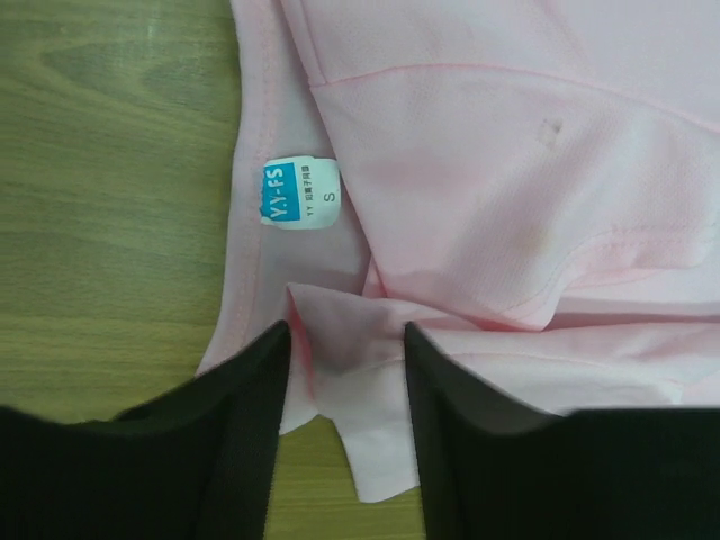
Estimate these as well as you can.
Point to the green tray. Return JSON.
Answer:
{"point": null}
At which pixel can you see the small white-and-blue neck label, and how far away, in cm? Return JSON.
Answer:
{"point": [299, 191], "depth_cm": 15.8}
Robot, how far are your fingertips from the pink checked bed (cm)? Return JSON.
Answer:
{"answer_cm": null}
